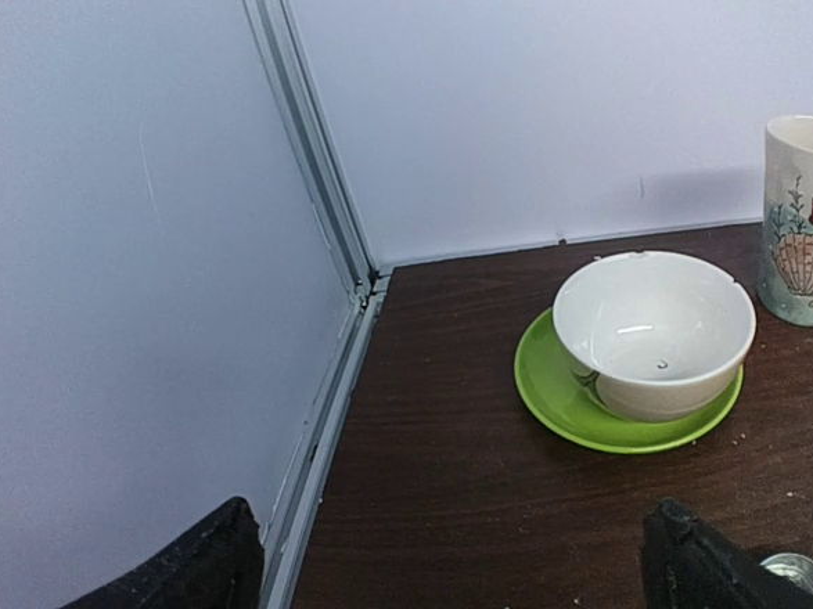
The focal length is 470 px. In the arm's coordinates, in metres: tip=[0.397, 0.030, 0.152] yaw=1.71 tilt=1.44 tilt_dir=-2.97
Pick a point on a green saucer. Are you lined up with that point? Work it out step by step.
Green saucer: pixel (550, 391)
Spot straight below the gripper: below the picture
Gap right in the picture: about 0.038 m
Gap up in the picture: about 0.159 m
Picture right, in the arm's axes = (cos(yaw), sin(yaw)) = (cos(1.71), sin(1.71)) = (-0.139, 0.990)
Picture up, in the arm's axes = (-sin(yaw), cos(yaw)) = (-0.990, -0.139)
Move = gap right * picture right + gap up * picture up = 0.038 * (-0.139, 0.990) + 0.159 * (-0.990, -0.139) = (-0.163, 0.016) m
New position = tip + move = (0.397, 0.030) + (-0.163, 0.016) = (0.234, 0.046) m
Length of the move = sqrt((-0.163)^2 + 0.016^2) = 0.164 m
Lined up (within 0.02 m)? 0.164 >= 0.02, so no
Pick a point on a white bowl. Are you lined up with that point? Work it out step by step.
White bowl: pixel (654, 325)
Spot straight below the gripper: below the picture
Gap right in the picture: about 0.117 m
Gap up in the picture: about 0.185 m
Picture right, in the arm's axes = (cos(yaw), sin(yaw)) = (cos(1.71), sin(1.71)) = (-0.139, 0.990)
Picture up, in the arm's axes = (-sin(yaw), cos(yaw)) = (-0.990, -0.139)
Move = gap right * picture right + gap up * picture up = 0.117 * (-0.139, 0.990) + 0.185 * (-0.990, -0.139) = (-0.199, 0.090) m
New position = tip + move = (0.397, 0.030) + (-0.199, 0.090) = (0.198, 0.120) m
Length of the move = sqrt((-0.199)^2 + 0.090^2) = 0.218 m
Lined up (within 0.02 m)? 0.218 >= 0.02, so no
